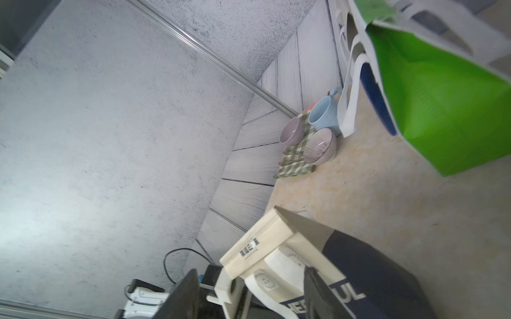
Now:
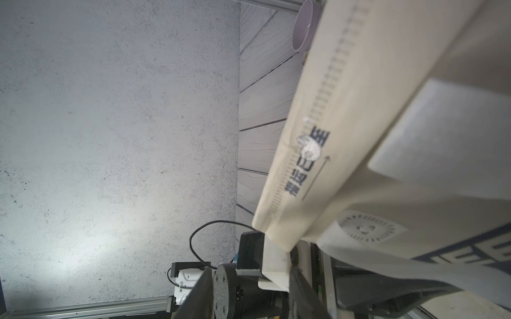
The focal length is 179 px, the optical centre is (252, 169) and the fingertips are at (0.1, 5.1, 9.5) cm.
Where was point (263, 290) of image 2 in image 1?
[208, 303]
